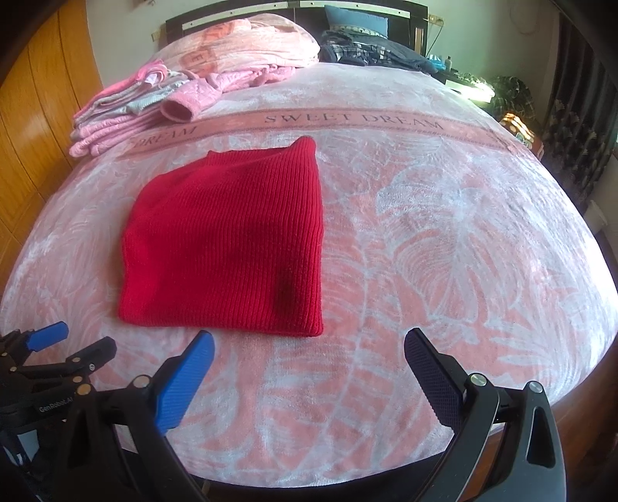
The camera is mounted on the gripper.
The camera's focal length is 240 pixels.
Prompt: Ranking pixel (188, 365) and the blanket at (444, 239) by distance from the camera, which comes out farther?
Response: blanket at (444, 239)

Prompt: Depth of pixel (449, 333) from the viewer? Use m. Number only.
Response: 0.186

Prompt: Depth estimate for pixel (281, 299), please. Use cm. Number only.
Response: 19.1

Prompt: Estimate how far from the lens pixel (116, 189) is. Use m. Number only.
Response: 0.348

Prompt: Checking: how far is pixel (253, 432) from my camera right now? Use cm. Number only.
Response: 14.7

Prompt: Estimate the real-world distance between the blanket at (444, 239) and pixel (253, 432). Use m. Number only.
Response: 0.279

